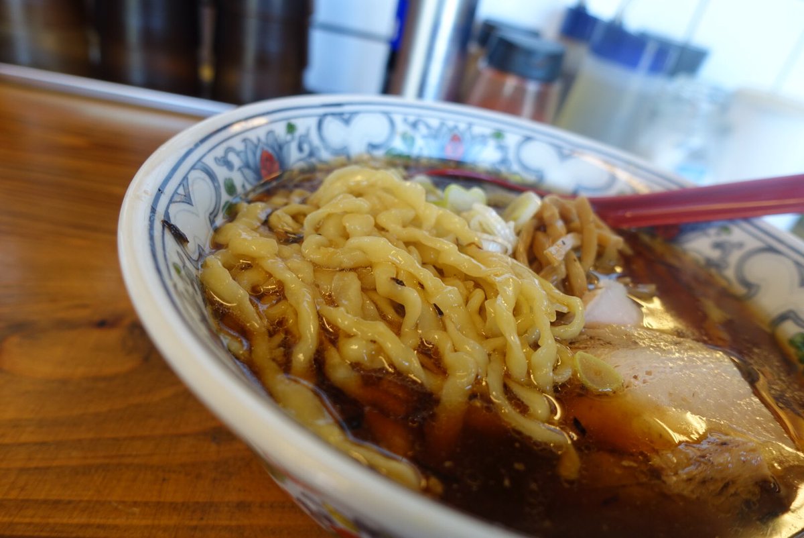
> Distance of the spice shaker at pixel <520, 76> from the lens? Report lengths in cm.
Roughly 34.9cm.
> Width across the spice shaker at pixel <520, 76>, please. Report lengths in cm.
Roughly 5.5cm.
